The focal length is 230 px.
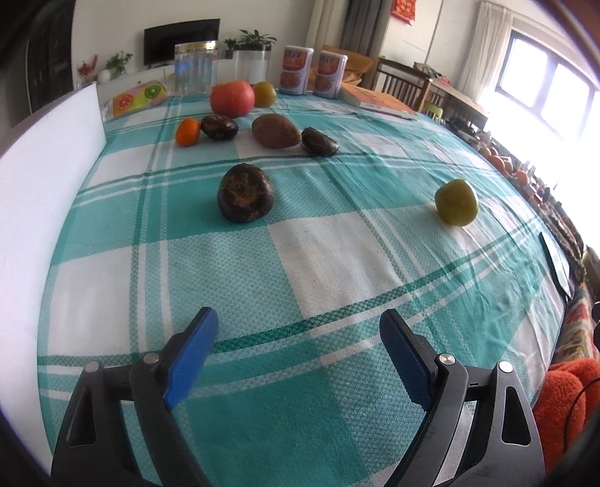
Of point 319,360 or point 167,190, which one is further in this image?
point 167,190

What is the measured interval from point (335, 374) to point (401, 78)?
237.8cm

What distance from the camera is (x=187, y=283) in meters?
0.13

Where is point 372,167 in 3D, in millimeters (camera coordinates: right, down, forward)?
(90, -96, 255)

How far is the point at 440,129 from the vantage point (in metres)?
0.54

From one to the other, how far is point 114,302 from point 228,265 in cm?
8.0

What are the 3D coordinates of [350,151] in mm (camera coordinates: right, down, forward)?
(67, -123, 271)

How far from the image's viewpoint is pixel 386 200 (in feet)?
0.70

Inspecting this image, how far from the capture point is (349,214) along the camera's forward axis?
0.19 meters

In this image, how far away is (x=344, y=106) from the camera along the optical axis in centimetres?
43.8

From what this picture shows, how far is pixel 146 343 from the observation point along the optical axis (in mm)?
98

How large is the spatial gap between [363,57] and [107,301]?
8.280 ft

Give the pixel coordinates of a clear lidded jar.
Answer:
(196, 67)

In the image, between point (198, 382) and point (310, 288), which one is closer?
point (198, 382)

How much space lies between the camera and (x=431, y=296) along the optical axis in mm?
147

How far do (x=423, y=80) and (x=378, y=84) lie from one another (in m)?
0.57

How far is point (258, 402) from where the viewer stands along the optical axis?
93mm

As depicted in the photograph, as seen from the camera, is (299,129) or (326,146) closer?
(326,146)
